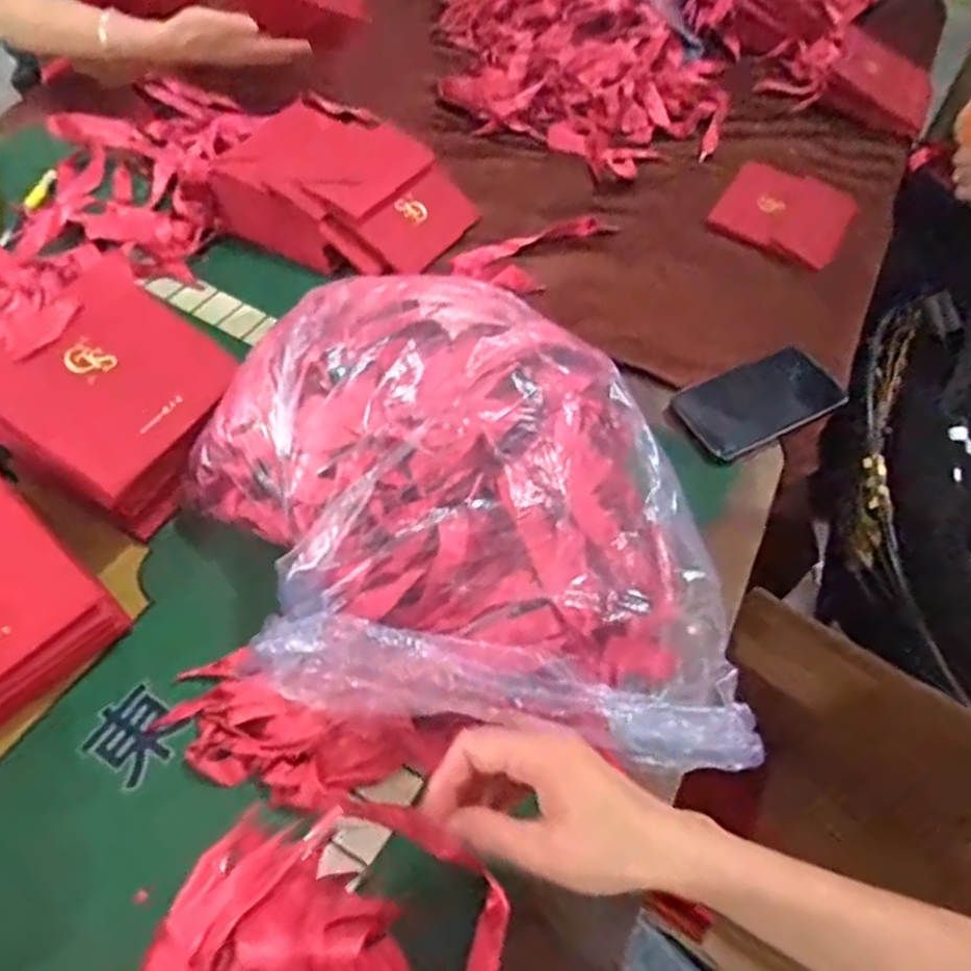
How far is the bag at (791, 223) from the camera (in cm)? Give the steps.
Edges: (721, 194), (842, 243)
Actual span ≈ 14.7 cm
Span in pixels = √((842 - 721)² + (243 - 194)²) = 131 px
Focal length ≈ 770 px
Depth = focal length × actual span / span in pixels = 770 × 14.7 / 131 = 86.4 cm
